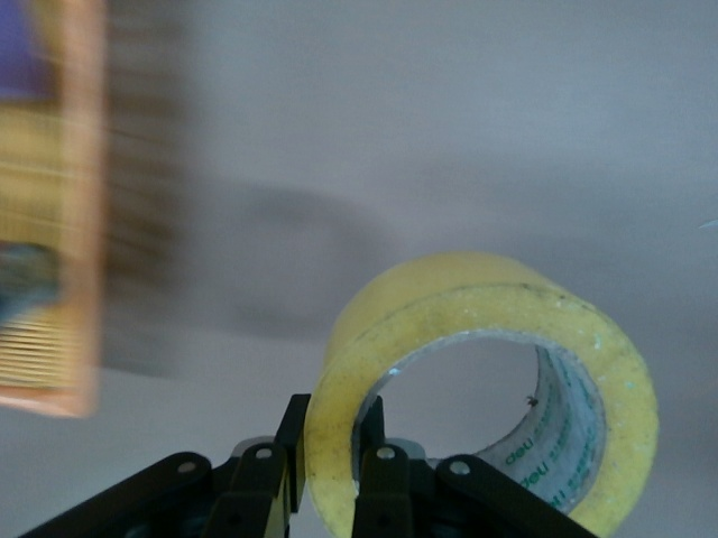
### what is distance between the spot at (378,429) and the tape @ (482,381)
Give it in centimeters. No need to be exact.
about 25 centimeters

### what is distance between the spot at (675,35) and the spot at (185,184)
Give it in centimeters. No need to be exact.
about 33 centimeters

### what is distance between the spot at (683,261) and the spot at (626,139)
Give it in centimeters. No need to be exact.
about 11 centimeters

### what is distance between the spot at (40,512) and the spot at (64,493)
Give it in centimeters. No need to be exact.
about 3 centimeters

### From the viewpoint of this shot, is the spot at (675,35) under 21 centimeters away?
no

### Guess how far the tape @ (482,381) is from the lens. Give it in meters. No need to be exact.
about 0.37 meters

